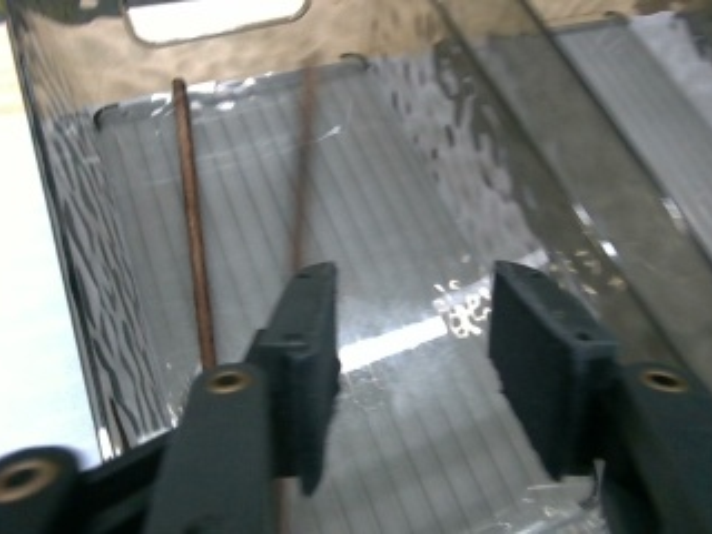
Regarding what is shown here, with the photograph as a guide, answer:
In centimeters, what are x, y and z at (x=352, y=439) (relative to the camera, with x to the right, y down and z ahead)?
(-0.1, 6.7, 18.8)

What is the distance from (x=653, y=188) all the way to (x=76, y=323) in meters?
0.184

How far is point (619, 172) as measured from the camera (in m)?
0.177

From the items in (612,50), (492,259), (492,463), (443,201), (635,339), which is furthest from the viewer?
(612,50)

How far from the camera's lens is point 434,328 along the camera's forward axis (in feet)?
0.693

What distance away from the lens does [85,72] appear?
22.9cm

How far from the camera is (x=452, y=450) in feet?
0.621

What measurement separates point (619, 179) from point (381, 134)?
0.400ft

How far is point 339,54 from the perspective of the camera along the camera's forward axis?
274mm

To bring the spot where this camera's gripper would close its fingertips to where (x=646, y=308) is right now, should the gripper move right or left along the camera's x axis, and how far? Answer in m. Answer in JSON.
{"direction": "right", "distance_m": 0.074}

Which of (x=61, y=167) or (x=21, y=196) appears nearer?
(x=61, y=167)

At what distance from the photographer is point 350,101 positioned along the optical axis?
0.264 m

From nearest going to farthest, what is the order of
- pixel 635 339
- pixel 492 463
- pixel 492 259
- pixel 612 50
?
pixel 635 339, pixel 492 463, pixel 492 259, pixel 612 50

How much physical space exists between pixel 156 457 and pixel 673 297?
17.4 cm

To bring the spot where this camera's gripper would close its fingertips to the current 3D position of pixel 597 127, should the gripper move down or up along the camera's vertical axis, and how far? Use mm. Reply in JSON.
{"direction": "up", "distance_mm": 61}

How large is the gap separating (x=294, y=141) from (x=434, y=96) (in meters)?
0.074

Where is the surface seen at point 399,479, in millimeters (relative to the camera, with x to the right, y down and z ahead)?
(17, 81, 183)

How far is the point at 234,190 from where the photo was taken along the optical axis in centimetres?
23.2

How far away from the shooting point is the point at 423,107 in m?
0.232

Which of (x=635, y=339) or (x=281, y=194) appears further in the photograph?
(x=281, y=194)

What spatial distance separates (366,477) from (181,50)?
213 mm

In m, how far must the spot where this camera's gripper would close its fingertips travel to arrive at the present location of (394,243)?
0.117

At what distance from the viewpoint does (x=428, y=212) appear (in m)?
0.237

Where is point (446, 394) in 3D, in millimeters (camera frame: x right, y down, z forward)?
(38, 53, 199)

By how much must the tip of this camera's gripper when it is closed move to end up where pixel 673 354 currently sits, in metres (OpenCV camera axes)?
(0.079, 0.018, 0.025)

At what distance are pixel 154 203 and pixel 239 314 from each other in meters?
0.068
